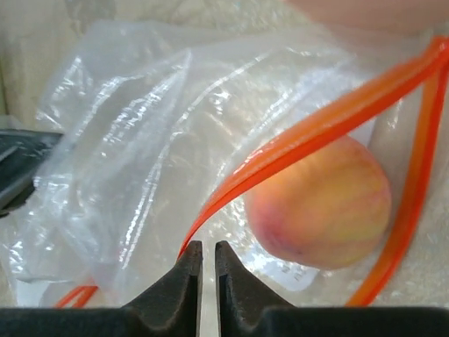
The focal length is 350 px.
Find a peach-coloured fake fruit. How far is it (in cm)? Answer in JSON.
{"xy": [319, 214], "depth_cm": 16.0}
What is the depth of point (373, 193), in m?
0.163
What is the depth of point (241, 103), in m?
0.246
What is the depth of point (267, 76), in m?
0.230
